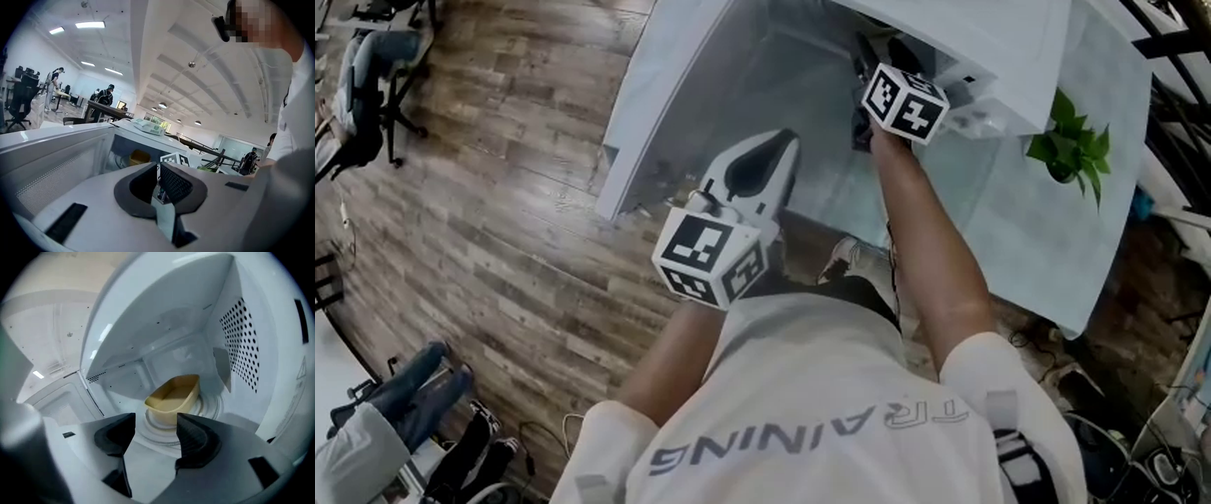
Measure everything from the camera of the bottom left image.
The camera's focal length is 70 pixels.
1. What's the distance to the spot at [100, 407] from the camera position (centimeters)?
17.7
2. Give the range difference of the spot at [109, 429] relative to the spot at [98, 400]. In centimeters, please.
-13.0
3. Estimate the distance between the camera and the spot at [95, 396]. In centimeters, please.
17.1
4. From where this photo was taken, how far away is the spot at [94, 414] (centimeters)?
16.0
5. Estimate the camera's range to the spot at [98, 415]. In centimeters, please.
16.8
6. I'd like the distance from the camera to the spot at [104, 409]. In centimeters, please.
18.5
